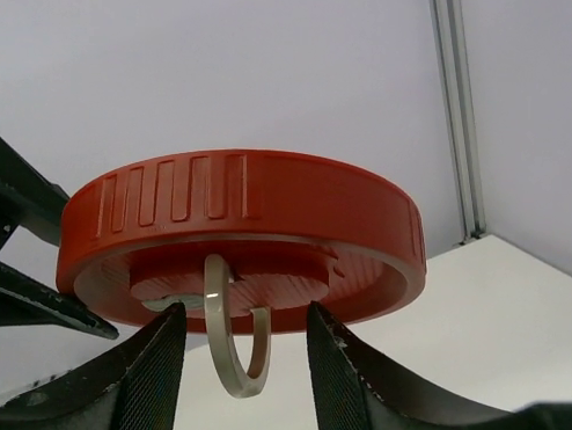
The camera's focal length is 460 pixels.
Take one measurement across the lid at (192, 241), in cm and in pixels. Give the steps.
True span ~ 10.1 cm
Endpoints: (61, 241), (423, 241)
Apparent span = 423 - 61 = 362 px
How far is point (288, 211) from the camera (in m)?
0.10
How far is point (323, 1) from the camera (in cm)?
62.9
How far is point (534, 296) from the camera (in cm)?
57.8
